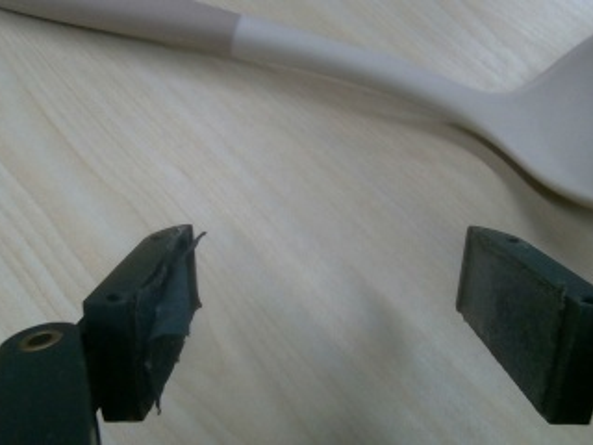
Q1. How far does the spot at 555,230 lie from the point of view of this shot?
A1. I'd say 153 millimeters.

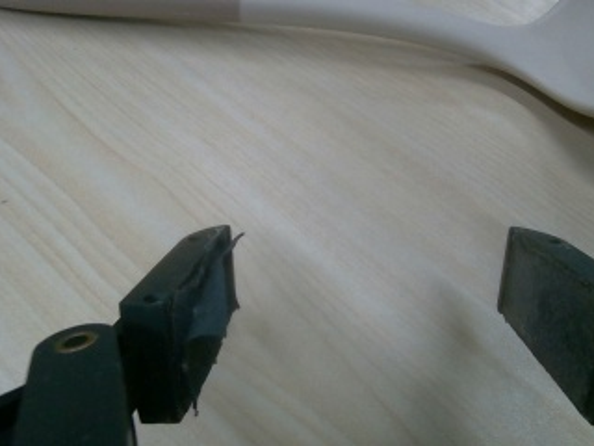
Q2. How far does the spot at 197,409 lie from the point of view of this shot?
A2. I'd say 111 millimeters.

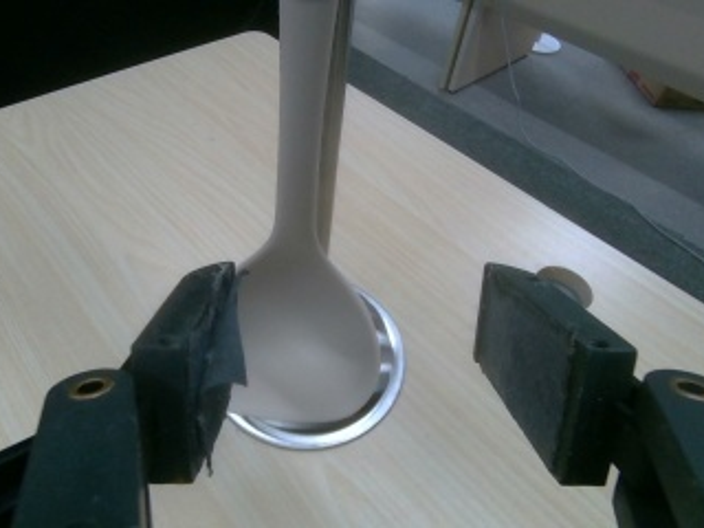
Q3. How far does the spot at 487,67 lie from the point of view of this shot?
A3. I'd say 1993 millimeters.

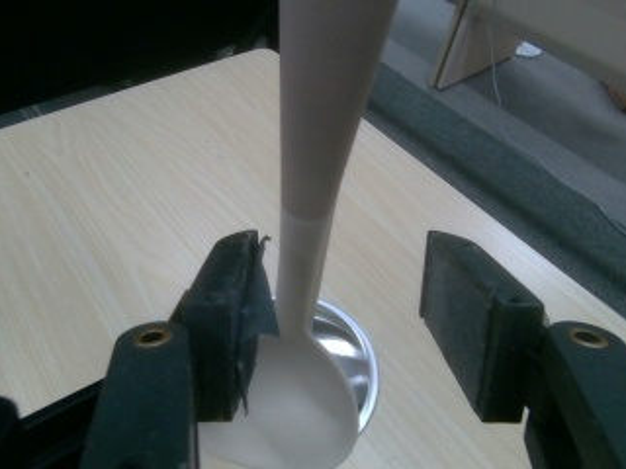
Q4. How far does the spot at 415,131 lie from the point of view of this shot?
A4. I'd say 1677 millimeters.

